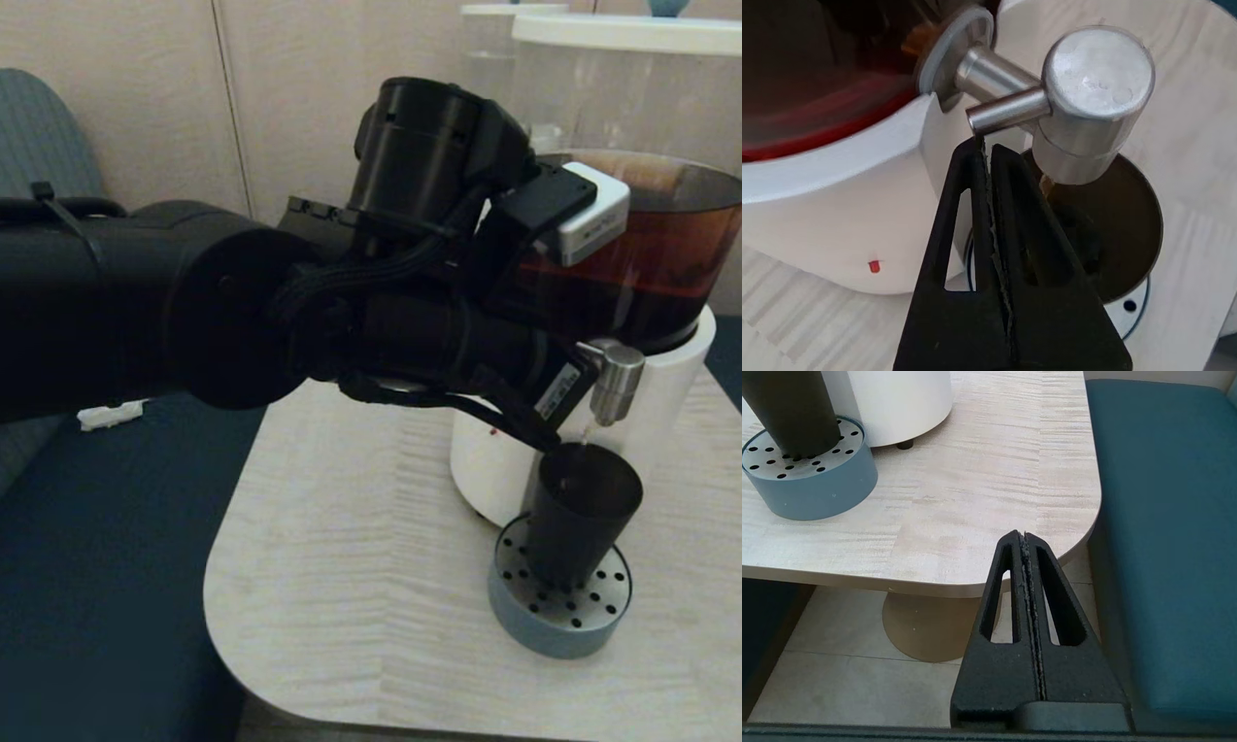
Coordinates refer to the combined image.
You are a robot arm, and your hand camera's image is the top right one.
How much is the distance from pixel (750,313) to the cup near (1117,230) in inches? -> 11.6 in.
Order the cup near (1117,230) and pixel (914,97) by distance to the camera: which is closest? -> Pixel (914,97).
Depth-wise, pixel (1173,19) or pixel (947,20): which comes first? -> Pixel (947,20).
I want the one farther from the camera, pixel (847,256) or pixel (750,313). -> Pixel (750,313).
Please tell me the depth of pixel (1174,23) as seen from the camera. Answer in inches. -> 16.9 in.
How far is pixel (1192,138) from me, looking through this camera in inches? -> 15.5 in.
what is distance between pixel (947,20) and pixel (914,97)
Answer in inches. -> 1.0 in.
